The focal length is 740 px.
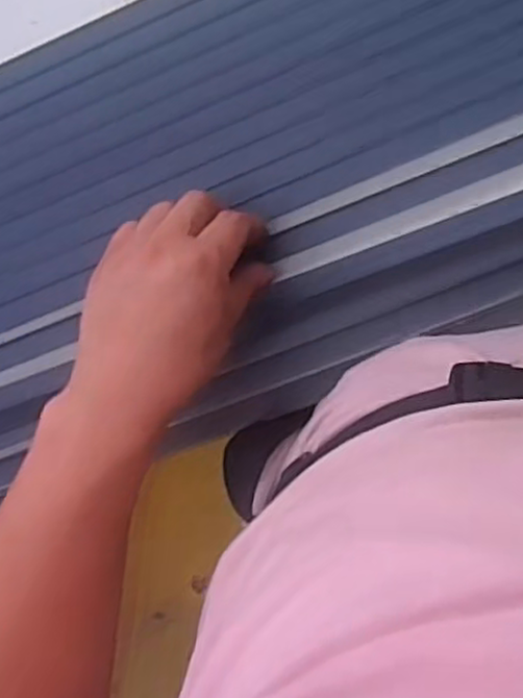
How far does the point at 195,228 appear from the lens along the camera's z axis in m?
0.432

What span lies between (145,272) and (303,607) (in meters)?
0.193

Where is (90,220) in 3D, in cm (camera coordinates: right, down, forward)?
(-11.6, -9.0, 51.8)

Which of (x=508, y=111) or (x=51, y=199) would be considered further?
(x=51, y=199)

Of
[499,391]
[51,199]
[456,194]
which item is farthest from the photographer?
[51,199]

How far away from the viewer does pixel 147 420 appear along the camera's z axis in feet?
1.362

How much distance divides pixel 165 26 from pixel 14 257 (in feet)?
0.619

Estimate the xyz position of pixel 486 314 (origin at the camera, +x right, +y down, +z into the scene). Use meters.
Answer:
(0.146, -0.023, 0.474)

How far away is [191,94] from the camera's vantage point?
484 millimetres

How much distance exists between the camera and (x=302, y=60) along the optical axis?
0.466 meters

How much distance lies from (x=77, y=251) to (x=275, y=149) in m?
0.155

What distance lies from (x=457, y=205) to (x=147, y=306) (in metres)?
0.206

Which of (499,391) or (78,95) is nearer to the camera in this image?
(499,391)

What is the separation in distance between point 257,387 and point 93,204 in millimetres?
167

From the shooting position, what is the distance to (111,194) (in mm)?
510

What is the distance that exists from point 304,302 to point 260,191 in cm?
7.8

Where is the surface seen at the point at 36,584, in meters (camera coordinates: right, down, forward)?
(-0.103, 0.107, 0.398)

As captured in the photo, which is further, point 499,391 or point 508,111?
point 508,111

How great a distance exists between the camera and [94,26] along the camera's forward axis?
1.641 ft

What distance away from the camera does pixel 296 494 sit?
0.361 meters

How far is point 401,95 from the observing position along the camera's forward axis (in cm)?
46.2

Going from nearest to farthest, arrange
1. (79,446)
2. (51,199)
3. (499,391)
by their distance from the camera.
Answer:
1. (499,391)
2. (79,446)
3. (51,199)

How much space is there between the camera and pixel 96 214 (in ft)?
1.694
